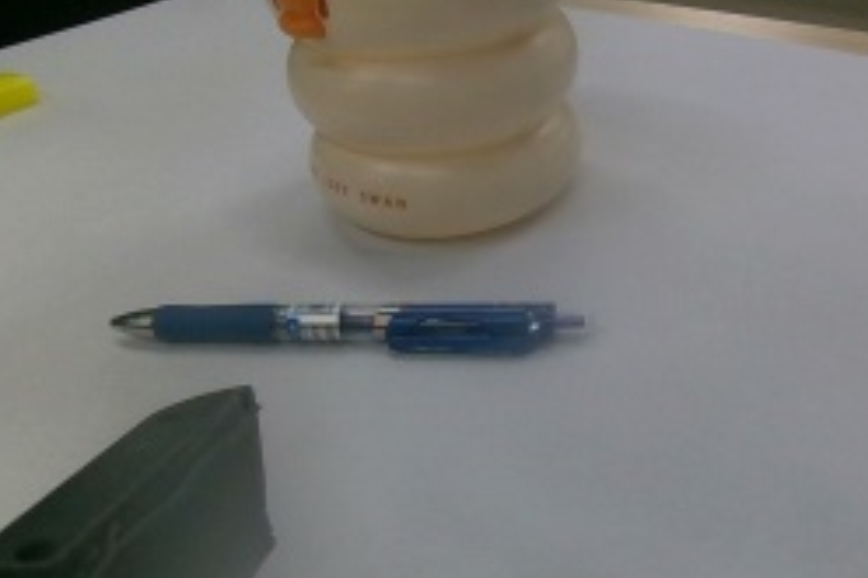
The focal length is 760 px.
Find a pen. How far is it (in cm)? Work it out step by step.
Location: (418, 327)
Edge pixels: (117, 327), (582, 327)
Apparent size = 582 - 117 = 465 px
Actual size ≈ 14.7 cm
Distance = focal length · actual size / apparent size = 760 · 14.7 / 465 = 24.0 cm
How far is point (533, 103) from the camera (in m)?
0.252
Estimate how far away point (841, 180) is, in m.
0.290
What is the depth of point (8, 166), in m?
0.348
